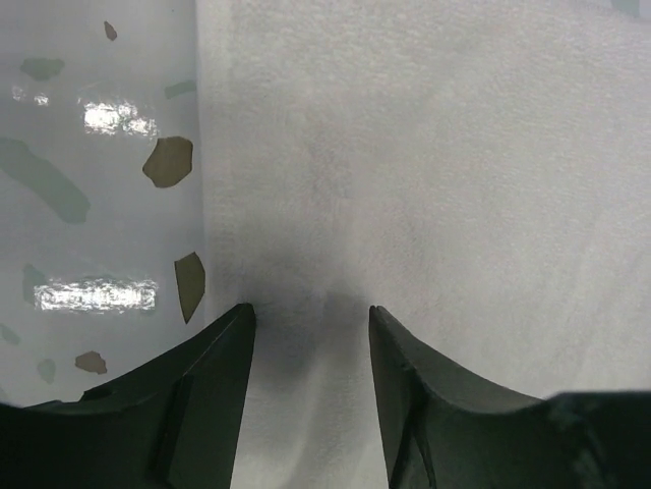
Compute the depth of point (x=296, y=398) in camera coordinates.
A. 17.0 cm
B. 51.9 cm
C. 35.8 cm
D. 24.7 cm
A.
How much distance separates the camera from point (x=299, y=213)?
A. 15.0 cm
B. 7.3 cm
A.
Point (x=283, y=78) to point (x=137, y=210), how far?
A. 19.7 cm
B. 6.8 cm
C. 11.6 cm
B.
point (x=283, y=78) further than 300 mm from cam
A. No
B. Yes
A.
